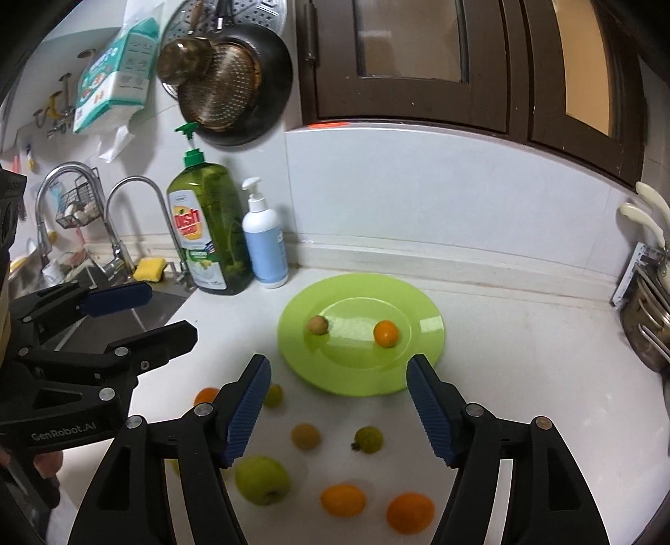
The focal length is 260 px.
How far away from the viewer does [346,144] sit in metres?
0.347

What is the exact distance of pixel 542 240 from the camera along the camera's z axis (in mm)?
346

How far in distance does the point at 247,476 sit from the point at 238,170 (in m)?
0.452

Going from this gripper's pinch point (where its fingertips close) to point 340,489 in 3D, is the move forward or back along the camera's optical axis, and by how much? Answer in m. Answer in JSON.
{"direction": "forward", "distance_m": 0.039}

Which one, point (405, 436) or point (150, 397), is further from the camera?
point (150, 397)

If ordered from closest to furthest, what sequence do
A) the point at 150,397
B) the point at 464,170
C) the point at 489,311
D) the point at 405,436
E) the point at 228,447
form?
the point at 228,447
the point at 405,436
the point at 150,397
the point at 464,170
the point at 489,311

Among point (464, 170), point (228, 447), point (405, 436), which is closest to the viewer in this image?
point (228, 447)

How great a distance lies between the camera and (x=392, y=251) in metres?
0.430

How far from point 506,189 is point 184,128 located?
0.497 meters

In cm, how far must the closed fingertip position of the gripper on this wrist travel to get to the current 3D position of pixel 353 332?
21.5

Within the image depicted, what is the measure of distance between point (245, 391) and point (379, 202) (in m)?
0.366

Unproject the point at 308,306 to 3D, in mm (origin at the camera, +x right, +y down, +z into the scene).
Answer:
(-44, 26, 373)

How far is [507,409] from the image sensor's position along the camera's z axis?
0.759ft

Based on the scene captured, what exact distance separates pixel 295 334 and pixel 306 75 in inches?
16.89

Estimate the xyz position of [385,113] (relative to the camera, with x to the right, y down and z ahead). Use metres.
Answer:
(0.079, -0.292, 0.356)

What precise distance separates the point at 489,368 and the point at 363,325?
0.600 feet

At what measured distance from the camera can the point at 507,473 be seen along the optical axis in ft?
0.559

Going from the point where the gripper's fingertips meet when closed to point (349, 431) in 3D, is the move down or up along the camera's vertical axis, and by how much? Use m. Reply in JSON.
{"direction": "down", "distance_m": 0.111}

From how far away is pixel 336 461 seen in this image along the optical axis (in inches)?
8.31

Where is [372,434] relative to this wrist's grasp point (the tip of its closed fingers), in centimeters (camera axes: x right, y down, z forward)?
(3.0, 9.9, 8.2)

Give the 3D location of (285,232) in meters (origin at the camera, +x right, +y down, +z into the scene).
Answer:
(-0.099, -0.104, 0.470)

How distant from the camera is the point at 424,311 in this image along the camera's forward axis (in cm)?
35.0

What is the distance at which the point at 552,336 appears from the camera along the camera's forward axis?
0.304 metres

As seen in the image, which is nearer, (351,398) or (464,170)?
(351,398)

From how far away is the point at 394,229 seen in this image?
415mm

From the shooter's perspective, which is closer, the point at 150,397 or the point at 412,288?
the point at 150,397

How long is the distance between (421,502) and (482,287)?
36.9 centimetres
